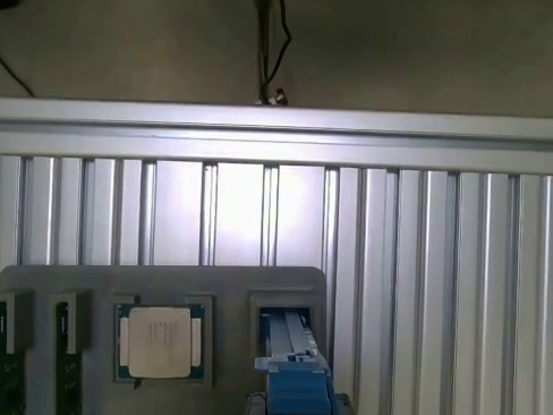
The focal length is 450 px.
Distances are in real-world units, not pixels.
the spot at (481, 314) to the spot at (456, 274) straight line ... 3.0 centimetres.
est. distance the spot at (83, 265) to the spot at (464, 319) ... 24.6 centimetres.
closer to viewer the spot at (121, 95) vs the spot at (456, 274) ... The spot at (456, 274).
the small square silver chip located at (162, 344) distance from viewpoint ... 25.7 centimetres.
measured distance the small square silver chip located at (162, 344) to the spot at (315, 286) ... 10.0 centimetres.
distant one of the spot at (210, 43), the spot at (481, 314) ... The spot at (210, 43).
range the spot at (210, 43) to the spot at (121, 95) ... 26.0 centimetres.
